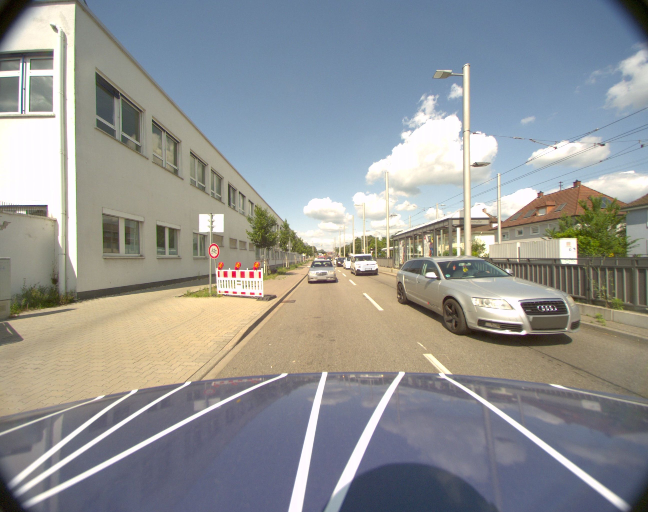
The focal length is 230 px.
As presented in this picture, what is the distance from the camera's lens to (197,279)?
14.8 metres

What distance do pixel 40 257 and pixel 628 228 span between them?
43.4 m

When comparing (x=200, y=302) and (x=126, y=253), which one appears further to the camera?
(x=126, y=253)

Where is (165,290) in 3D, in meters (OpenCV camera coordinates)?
(-7.77, 1.53, 11.10)

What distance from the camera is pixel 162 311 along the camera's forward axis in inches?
267

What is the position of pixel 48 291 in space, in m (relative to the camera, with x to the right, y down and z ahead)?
(-8.73, 1.05, 7.18)

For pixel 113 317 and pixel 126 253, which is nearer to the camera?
pixel 113 317

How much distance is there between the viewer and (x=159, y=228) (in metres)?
13.4

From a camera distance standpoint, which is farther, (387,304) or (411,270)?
(387,304)

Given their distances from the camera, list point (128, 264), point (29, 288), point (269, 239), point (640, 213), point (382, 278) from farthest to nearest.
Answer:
1. point (640, 213)
2. point (269, 239)
3. point (382, 278)
4. point (128, 264)
5. point (29, 288)

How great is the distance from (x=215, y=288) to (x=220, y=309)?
15.5 ft

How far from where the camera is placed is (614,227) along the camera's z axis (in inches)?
944

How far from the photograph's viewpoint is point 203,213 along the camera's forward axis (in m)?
15.7

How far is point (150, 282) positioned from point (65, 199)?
14.8 feet

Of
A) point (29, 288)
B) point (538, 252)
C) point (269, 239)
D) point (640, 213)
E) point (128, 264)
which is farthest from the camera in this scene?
point (640, 213)

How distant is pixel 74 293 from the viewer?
746 centimetres

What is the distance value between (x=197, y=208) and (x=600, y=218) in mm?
37261

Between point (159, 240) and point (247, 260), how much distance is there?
11.8m

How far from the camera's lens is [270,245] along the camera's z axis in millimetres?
17725

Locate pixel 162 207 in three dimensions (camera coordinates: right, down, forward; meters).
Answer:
(-8.33, -2.61, 11.63)

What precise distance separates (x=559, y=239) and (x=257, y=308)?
33.6 m

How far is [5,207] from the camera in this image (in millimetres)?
7363

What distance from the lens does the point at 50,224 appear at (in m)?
7.26
